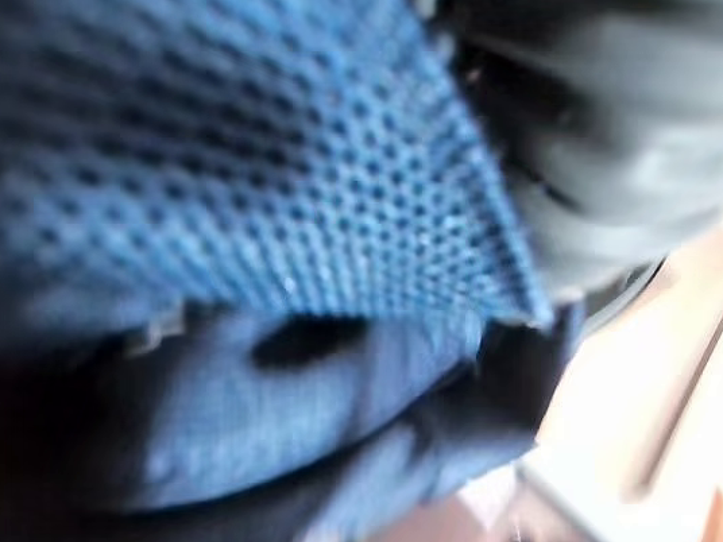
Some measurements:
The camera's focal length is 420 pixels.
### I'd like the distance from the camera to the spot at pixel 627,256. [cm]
~7.8 centimeters.

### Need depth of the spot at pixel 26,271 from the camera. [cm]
~6.6 centimeters.

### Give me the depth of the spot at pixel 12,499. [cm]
~6.6 centimeters.

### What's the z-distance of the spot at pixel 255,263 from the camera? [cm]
~7.7 centimeters.

